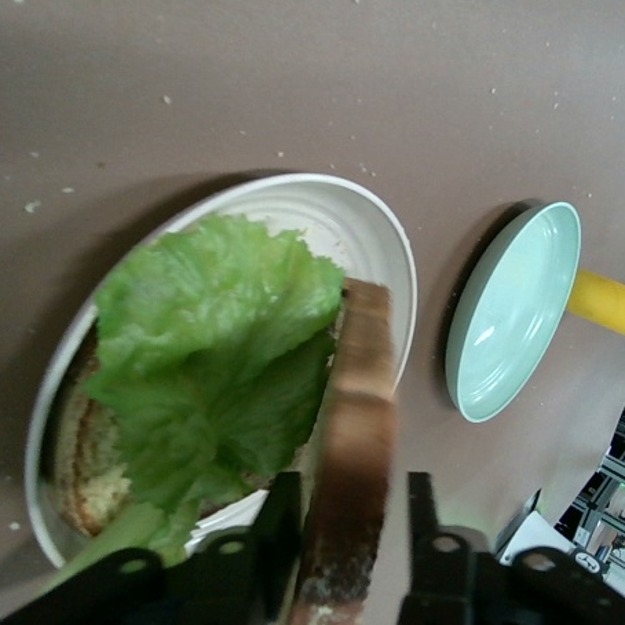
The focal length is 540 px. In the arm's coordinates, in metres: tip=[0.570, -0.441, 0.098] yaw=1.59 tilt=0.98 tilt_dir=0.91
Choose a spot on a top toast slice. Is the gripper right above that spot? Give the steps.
Top toast slice: pixel (357, 445)
Where the gripper would land: (222, 399)
Gap right in the image ≈ -0.008 m (measured in the arm's xy plane; from this camera angle, the point appears right of the landing spot)
Gap up in the image ≈ 0.045 m (measured in the arm's xy plane; from this camera angle, the point appears below the landing spot)
Image right, in the arm's axes = (cos(yaw), sin(yaw)) = (cos(1.59), sin(1.59)) = (-0.019, 1.000)
Image up, in the arm's axes = (-sin(yaw), cos(yaw)) = (-1.000, -0.019)
Move = gap right * image right + gap up * image up = -0.008 * (-0.019, 1.000) + 0.045 * (-1.000, -0.019) = (-0.045, -0.009) m
Goal = tip + move = (0.570, -0.441) + (-0.045, -0.009) = (0.525, -0.450) m
Distance to move = sqrt((-0.045)^2 + (-0.009)^2) = 0.046 m
Lined up (within 0.02 m)? 0.046 >= 0.02, so no
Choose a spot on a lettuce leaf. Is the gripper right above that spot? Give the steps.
Lettuce leaf: pixel (209, 355)
Where the gripper would land: (222, 399)
Gap right in the image ≈ 0.001 m
Gap up in the image ≈ 0.020 m
Image right, in the arm's axes = (cos(yaw), sin(yaw)) = (cos(1.59), sin(1.59)) = (-0.019, 1.000)
Image up, in the arm's axes = (-sin(yaw), cos(yaw)) = (-1.000, -0.019)
Move = gap right * image right + gap up * image up = 0.001 * (-0.019, 1.000) + 0.020 * (-1.000, -0.019) = (-0.020, 0.001) m
Goal = tip + move = (0.570, -0.441) + (-0.020, 0.001) = (0.550, -0.440) m
Distance to move = sqrt((-0.020)^2 + 0.001^2) = 0.02002 m
Lined up (within 0.02 m)? 0.02002 >= 0.02, so no
